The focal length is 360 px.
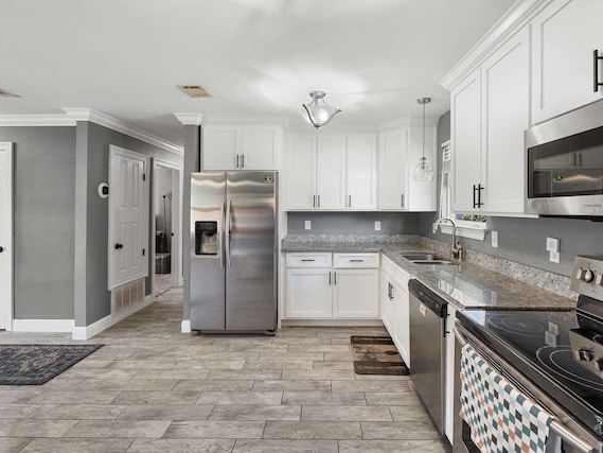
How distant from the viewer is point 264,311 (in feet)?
12.7

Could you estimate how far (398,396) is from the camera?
2559 mm

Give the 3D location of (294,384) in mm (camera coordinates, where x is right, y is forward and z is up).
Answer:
(-54, 2764, -1207)

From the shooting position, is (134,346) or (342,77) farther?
(134,346)

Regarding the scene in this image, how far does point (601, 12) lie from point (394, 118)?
2.80 metres

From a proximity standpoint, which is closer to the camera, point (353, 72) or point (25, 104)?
point (353, 72)

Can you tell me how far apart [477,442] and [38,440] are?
2371 mm

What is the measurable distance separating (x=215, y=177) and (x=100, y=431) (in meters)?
2.39

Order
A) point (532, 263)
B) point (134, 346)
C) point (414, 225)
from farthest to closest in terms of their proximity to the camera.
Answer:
point (414, 225)
point (134, 346)
point (532, 263)

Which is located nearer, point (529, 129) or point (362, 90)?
point (529, 129)

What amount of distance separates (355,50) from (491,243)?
1.75 metres

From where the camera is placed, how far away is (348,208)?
14.3 feet

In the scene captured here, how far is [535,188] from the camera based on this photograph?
160cm

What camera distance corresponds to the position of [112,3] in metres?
1.90

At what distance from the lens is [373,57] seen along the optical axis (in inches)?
96.8

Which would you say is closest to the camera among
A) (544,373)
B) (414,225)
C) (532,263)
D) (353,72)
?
(544,373)

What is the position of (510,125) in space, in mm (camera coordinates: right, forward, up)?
(1101, 1863, 531)

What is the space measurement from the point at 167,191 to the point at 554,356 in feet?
28.8

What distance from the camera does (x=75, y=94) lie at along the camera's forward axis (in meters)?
3.37

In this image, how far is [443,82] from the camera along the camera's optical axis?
2.78 metres

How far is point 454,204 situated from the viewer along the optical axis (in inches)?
102

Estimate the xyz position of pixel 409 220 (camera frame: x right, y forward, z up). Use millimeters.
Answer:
(1402, 4622, 82)

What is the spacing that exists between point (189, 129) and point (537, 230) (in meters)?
3.44
